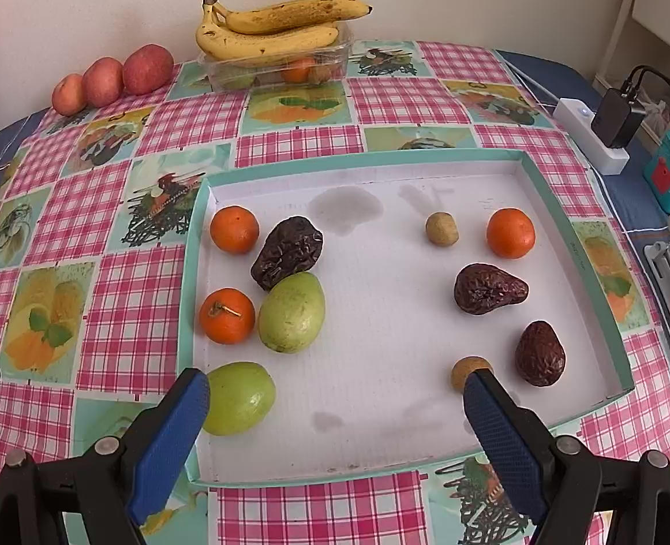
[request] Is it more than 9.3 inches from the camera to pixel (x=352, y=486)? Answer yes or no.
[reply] no
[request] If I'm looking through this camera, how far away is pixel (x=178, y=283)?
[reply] 10.0 inches
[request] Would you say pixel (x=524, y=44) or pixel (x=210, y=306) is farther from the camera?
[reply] pixel (x=524, y=44)
